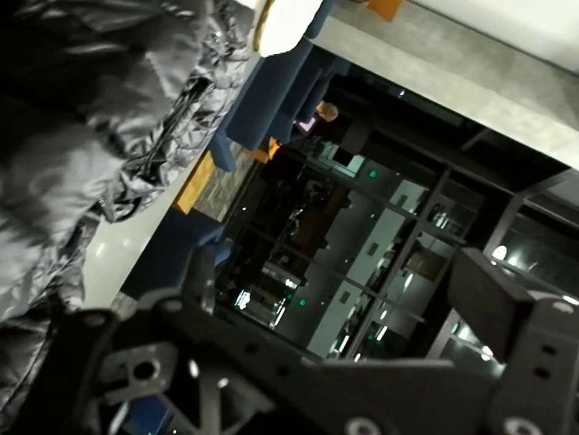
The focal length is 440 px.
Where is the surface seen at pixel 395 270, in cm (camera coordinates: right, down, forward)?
(163.5, 82.7, 701.5)

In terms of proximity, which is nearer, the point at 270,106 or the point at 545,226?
the point at 270,106

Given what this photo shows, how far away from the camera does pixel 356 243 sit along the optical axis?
7.288m

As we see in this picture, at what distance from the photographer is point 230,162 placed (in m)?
3.023

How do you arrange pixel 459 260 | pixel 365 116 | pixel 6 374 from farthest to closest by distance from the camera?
pixel 365 116
pixel 6 374
pixel 459 260

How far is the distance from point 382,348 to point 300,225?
2.297 m

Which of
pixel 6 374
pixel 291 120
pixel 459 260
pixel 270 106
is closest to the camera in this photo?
pixel 459 260

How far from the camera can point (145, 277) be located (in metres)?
3.113

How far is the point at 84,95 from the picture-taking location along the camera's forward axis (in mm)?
185

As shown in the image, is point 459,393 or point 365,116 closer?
point 459,393

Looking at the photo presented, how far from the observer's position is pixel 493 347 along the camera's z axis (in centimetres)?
13.8

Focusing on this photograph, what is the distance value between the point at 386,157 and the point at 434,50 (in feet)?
7.845

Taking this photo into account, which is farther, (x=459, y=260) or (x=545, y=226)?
(x=545, y=226)

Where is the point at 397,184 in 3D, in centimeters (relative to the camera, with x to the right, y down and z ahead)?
(173.7, -53.3, 733.2)

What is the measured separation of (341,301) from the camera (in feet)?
23.569

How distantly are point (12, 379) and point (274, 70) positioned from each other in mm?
2467

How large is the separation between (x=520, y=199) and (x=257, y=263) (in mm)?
4044

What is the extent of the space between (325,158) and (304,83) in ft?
9.735

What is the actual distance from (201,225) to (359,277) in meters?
4.562

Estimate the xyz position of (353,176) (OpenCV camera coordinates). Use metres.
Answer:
(1.034, -0.681, 7.385)

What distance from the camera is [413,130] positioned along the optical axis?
277.04 inches

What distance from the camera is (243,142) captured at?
2634 millimetres

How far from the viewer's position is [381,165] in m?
7.372
